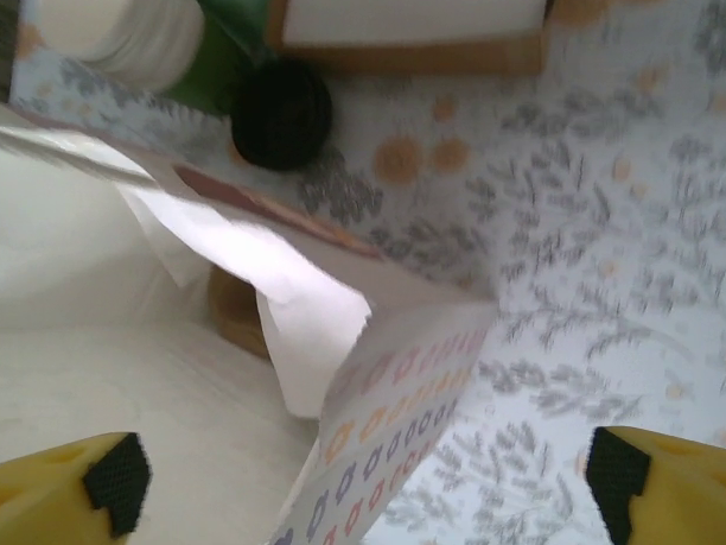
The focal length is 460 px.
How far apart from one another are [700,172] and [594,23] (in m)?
0.128

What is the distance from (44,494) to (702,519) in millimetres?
94

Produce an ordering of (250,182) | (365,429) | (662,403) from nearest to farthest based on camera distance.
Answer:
(365,429)
(662,403)
(250,182)

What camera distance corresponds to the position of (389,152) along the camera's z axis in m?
0.376

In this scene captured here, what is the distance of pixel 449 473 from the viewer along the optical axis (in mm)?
346

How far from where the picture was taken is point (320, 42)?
0.354 m

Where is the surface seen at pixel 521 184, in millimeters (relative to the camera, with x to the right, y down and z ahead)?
(116, -64, 338)

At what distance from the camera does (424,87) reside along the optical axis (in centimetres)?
36.9

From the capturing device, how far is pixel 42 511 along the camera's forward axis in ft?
0.208

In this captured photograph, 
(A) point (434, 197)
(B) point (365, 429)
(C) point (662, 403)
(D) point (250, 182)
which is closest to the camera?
(B) point (365, 429)

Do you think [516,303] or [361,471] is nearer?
[361,471]

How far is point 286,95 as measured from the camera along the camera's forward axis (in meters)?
0.389

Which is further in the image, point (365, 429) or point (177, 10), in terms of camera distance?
point (177, 10)

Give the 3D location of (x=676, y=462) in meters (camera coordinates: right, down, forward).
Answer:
(0.050, 0.031, 0.074)

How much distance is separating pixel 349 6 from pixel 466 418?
0.321 metres

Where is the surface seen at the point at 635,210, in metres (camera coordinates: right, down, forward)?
(0.184, -0.042, 0.310)

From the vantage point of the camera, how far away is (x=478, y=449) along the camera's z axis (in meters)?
0.339

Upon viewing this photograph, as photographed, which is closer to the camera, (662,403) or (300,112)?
(662,403)

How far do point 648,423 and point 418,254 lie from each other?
0.635ft

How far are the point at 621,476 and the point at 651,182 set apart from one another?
0.932 feet

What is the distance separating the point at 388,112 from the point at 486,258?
0.144m

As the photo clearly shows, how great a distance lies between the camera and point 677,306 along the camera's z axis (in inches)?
11.74

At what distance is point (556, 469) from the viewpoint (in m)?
0.319
